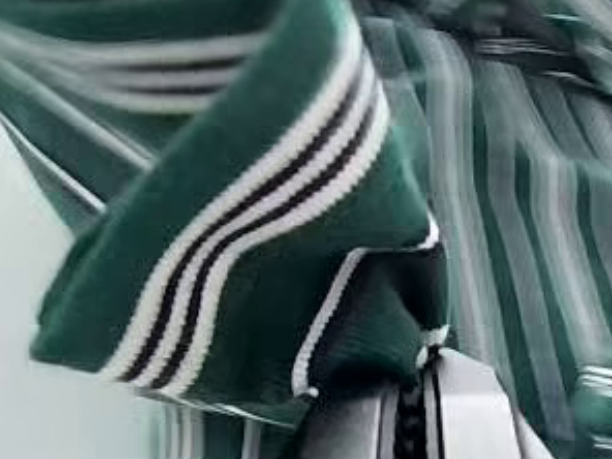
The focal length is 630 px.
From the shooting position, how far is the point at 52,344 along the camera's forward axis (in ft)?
0.268

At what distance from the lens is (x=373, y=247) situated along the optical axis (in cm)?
8.0

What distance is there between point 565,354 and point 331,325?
0.398 ft

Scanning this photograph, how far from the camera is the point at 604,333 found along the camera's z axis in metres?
0.180

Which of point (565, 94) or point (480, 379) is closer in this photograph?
point (480, 379)

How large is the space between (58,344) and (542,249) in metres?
0.161

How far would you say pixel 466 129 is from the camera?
0.233 meters

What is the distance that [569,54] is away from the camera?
254 millimetres

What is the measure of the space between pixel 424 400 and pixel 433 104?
0.178 meters

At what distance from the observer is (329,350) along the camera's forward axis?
0.270 ft

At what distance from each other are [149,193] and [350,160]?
2.1 centimetres

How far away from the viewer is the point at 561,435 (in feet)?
0.520

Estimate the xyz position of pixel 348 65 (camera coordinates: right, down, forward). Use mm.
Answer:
(5, -16, 66)

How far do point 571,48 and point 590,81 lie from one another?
0.051 feet

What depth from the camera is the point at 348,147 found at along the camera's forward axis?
70mm

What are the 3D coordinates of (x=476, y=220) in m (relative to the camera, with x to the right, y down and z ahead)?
(0.057, -0.004, 0.208)

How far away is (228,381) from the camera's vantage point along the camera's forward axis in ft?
0.276

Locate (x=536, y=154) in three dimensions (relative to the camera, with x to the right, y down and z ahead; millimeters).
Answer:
(85, -28, 227)

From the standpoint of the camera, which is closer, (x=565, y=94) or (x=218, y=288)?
(x=218, y=288)
